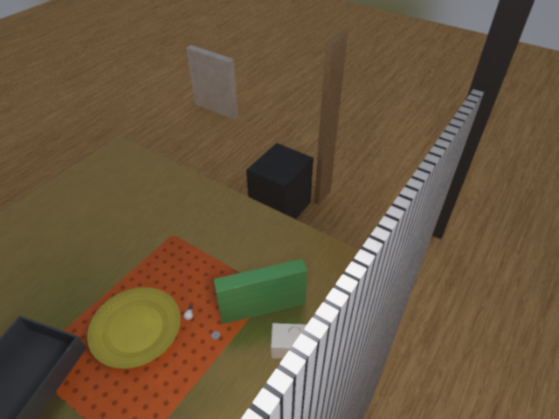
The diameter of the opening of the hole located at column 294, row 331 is 0.032 m.
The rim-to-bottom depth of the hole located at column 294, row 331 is 0.010 m.
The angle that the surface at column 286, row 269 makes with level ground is 0°.
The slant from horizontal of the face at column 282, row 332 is 0°.
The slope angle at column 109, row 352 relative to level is 21°.
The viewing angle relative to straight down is 45°.
